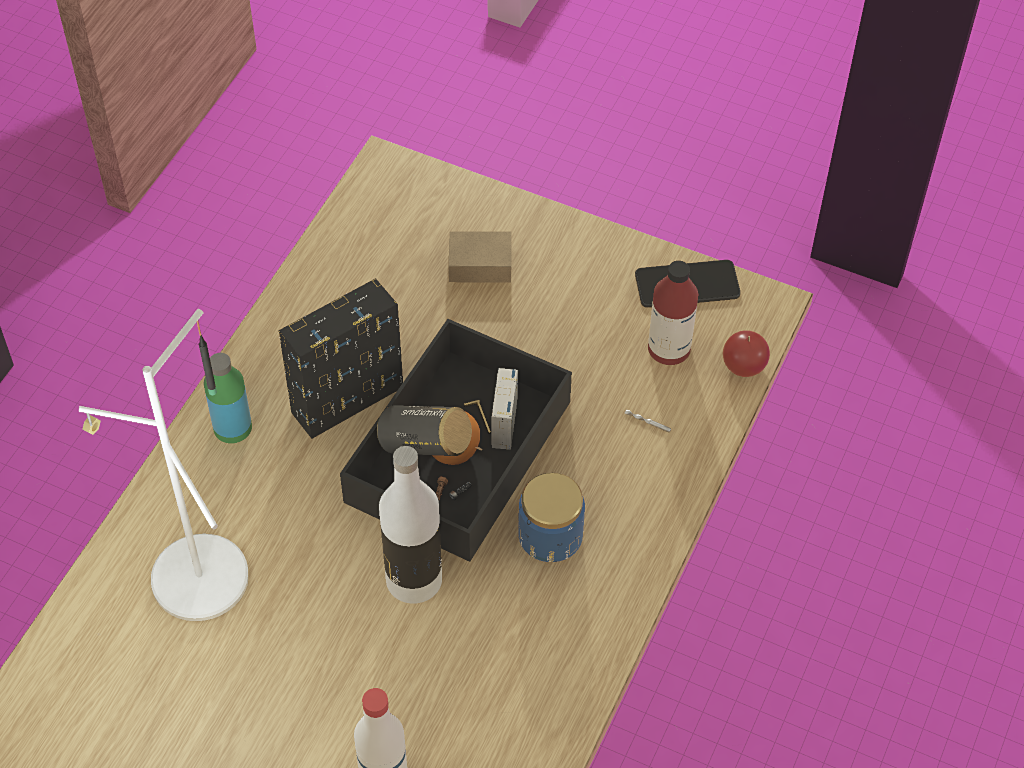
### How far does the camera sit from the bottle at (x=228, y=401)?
The camera is 2.60 meters from the bottle at (x=228, y=401).

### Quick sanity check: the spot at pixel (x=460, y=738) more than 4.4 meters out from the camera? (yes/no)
No.

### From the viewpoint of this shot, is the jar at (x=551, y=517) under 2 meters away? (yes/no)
No.

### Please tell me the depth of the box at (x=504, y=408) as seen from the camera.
2.62 meters from the camera.

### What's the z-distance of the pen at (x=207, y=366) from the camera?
2.29 meters, roughly.

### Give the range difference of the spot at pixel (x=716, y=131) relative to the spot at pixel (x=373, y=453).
1.54 meters more distance.

